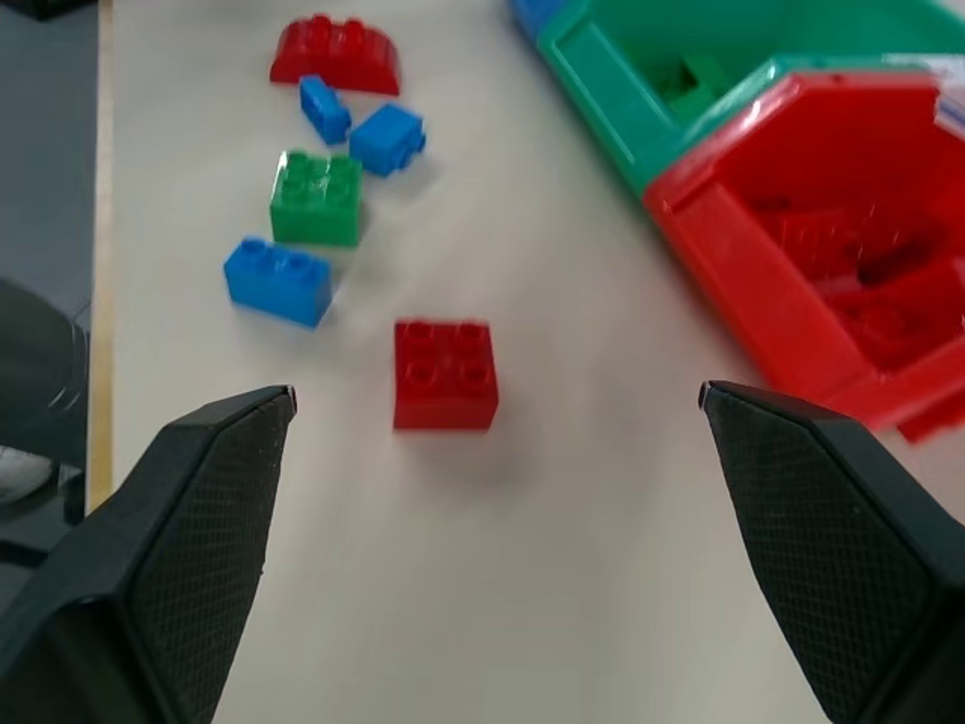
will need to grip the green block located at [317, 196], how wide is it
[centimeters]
3.2
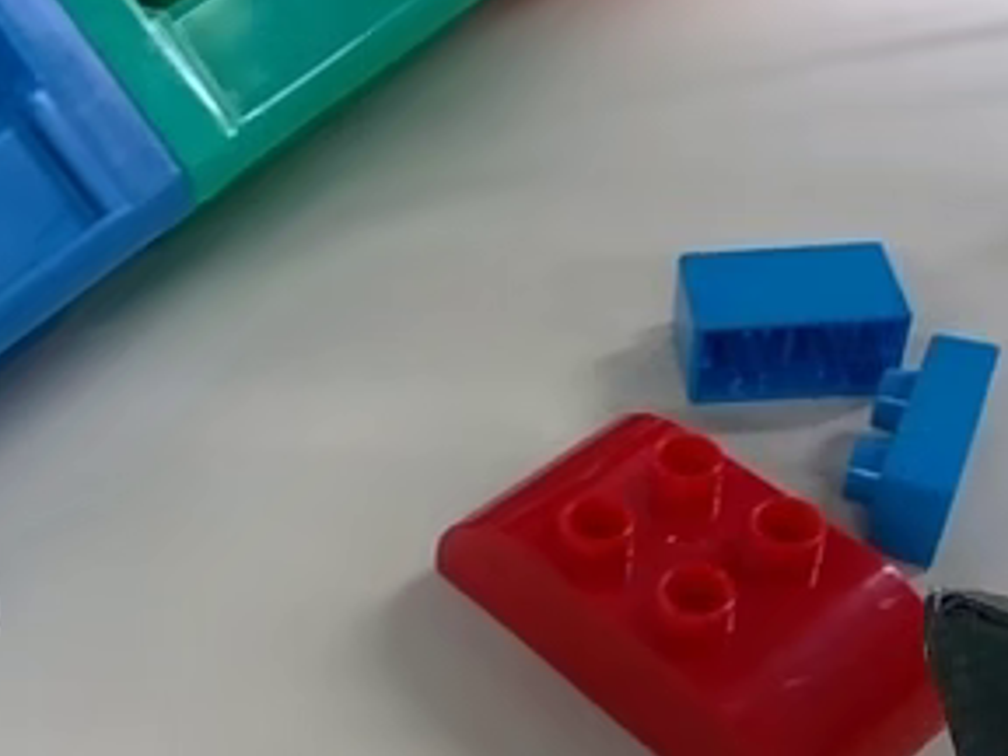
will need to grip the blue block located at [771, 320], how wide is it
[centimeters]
2.3
